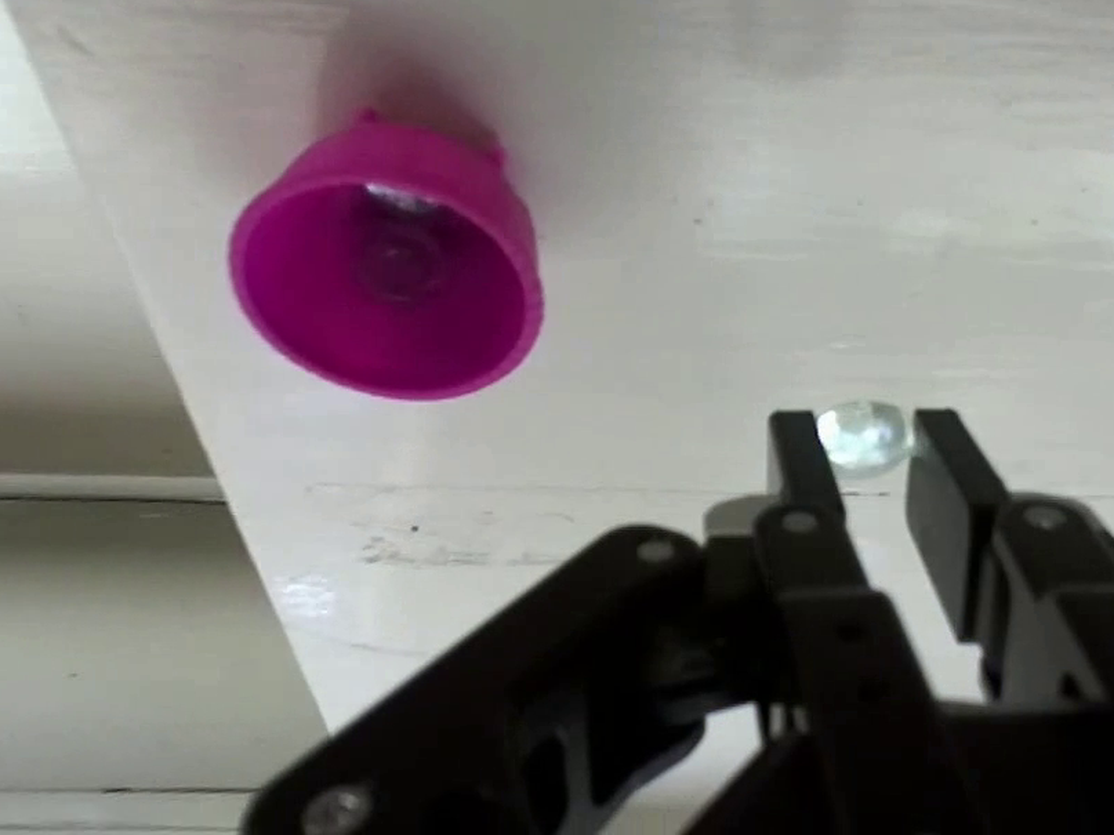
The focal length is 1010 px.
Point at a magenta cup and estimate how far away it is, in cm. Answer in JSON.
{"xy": [391, 330], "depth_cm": 22.4}
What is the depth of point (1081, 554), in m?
0.120
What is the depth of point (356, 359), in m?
0.218
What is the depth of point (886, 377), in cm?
26.5
